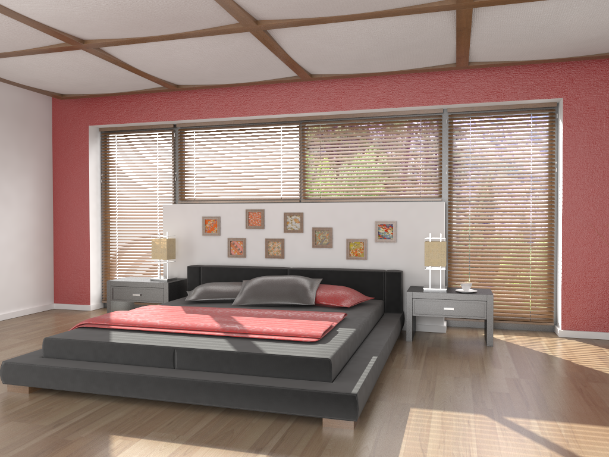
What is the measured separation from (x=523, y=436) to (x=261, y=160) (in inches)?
153

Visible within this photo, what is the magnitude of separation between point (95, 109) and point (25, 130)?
0.76 m

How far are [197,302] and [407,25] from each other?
281 cm

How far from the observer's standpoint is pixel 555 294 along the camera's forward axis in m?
4.86

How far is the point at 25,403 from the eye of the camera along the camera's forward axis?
2.99 meters

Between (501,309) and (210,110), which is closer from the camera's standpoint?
(501,309)

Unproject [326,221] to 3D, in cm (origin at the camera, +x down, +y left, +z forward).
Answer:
(-7, -22, 513)

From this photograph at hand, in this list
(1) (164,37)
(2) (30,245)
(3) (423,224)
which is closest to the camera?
(1) (164,37)

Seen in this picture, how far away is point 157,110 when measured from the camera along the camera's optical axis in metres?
5.73

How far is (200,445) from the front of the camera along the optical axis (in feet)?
8.00

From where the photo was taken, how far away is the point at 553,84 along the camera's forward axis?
464cm

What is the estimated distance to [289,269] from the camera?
16.6 feet

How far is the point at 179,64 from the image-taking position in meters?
4.38

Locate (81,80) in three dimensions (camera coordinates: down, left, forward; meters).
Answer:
(-1.36, 2.04, 4.84)

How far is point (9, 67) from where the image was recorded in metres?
4.55

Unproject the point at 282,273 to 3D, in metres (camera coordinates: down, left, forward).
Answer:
(0.43, 0.21, 5.06)

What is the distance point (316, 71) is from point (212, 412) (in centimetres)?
314

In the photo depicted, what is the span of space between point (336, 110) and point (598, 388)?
10.7 ft

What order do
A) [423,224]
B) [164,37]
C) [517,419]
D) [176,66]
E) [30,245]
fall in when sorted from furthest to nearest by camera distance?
[30,245], [423,224], [176,66], [164,37], [517,419]

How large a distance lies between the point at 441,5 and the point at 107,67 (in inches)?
113

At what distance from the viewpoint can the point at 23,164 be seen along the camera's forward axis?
5.71 m

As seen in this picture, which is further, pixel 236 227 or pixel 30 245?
pixel 30 245

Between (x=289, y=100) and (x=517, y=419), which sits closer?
(x=517, y=419)
